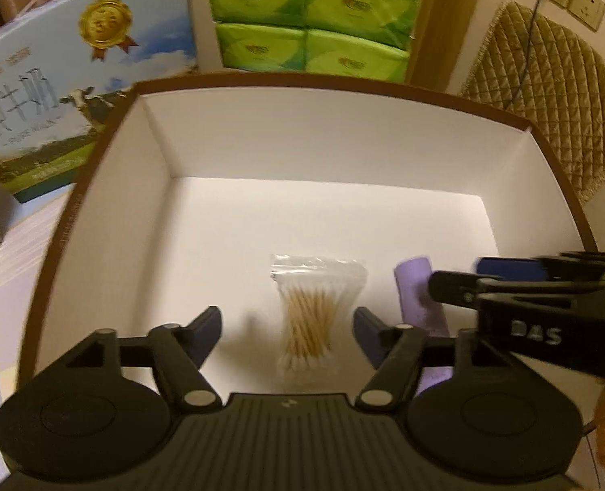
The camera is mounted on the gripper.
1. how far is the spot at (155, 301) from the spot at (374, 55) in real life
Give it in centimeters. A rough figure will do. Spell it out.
thirty-six centimetres
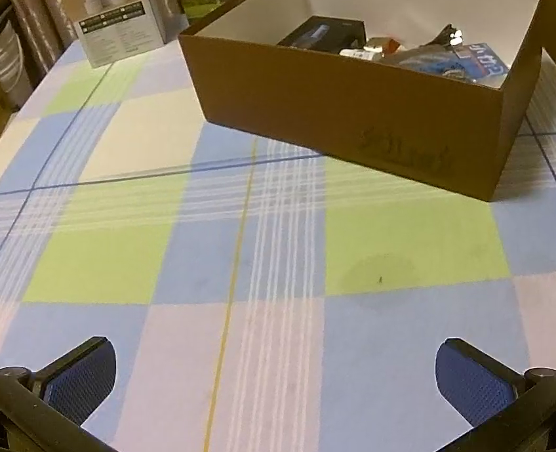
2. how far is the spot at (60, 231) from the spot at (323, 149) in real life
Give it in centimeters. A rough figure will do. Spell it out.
twenty-nine centimetres
